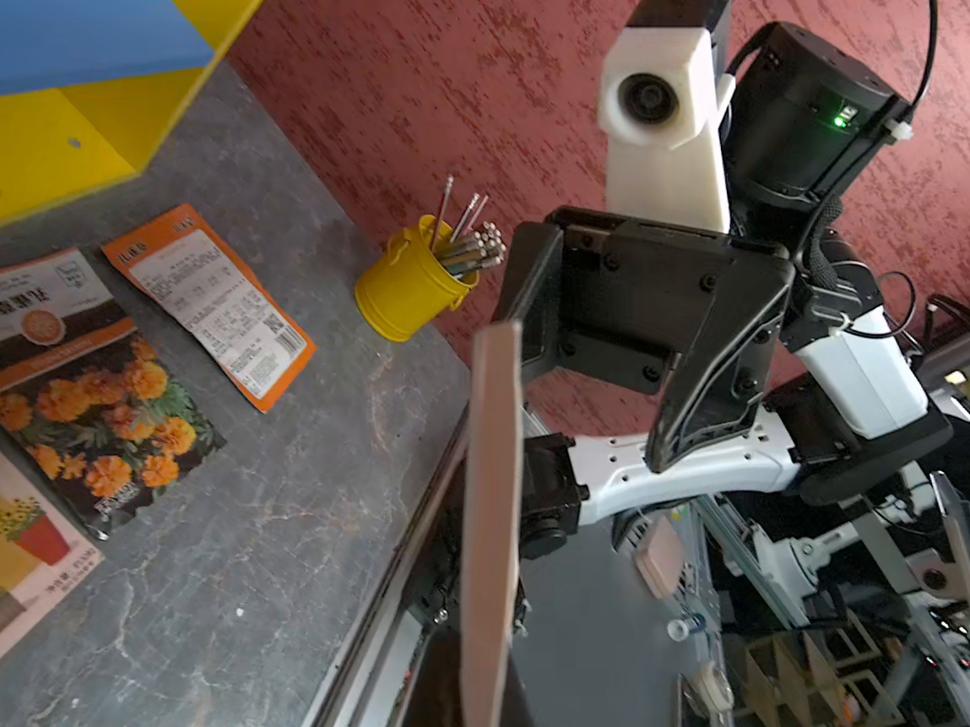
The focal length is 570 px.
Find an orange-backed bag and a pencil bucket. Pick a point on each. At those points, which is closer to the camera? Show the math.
Orange-backed bag: pixel (177, 262), depth: about 48.8 cm
Pencil bucket: pixel (408, 290), depth: about 63.5 cm
Comparison: 48.8 < 63.5
Answer: orange-backed bag
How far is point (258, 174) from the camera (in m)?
0.648
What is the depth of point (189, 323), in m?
0.465
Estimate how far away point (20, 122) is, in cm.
43.2
